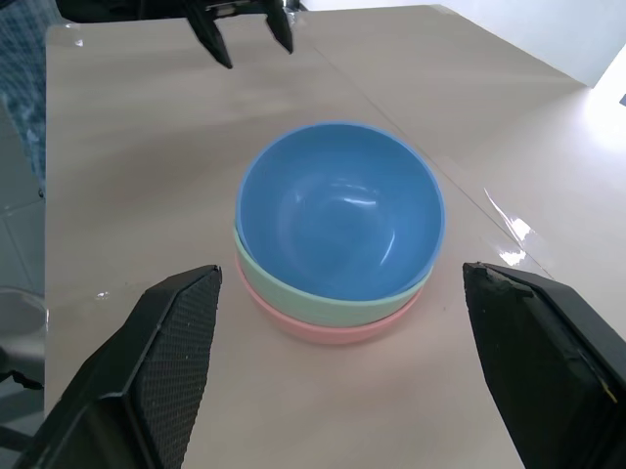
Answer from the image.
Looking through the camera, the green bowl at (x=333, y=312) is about 212 mm away.
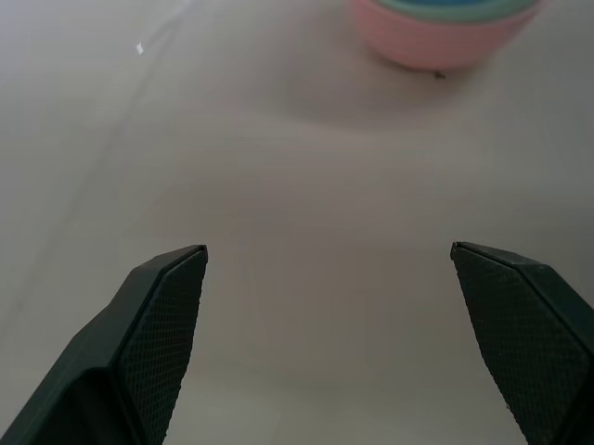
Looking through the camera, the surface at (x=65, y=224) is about 229 mm away.
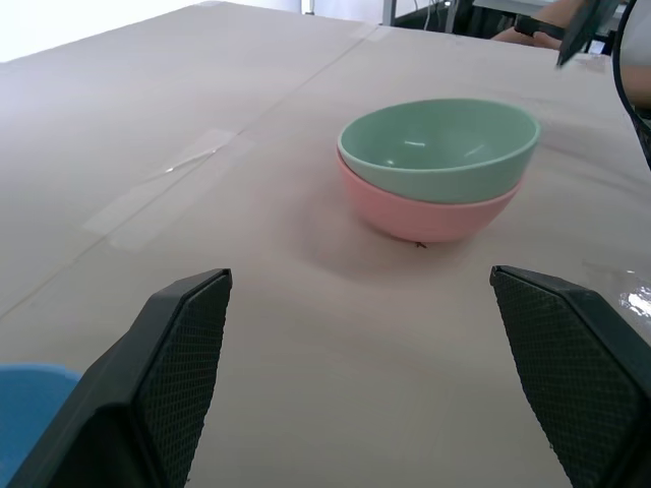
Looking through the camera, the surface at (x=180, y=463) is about 69 mm away.
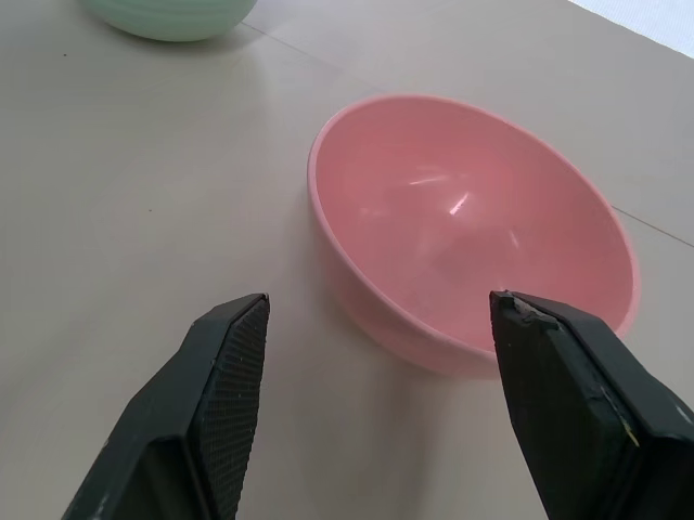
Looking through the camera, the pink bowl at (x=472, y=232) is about 223 mm away.
